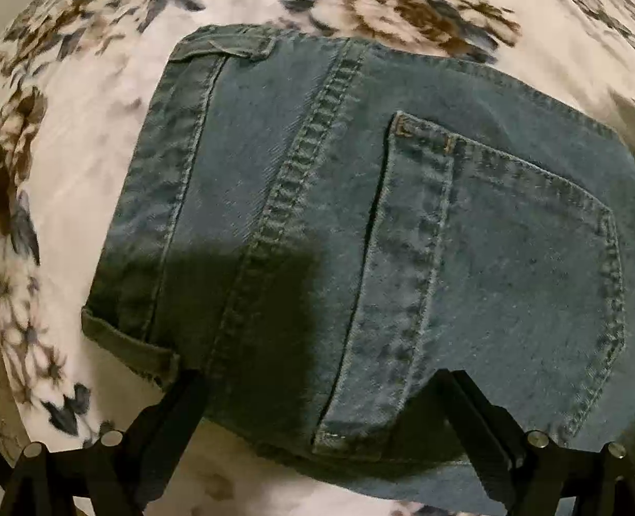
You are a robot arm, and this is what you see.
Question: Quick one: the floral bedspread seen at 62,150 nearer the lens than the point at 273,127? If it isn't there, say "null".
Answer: No.

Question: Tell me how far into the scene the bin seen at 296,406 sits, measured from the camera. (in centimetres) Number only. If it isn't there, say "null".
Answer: null

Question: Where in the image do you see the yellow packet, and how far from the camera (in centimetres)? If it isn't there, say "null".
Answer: null

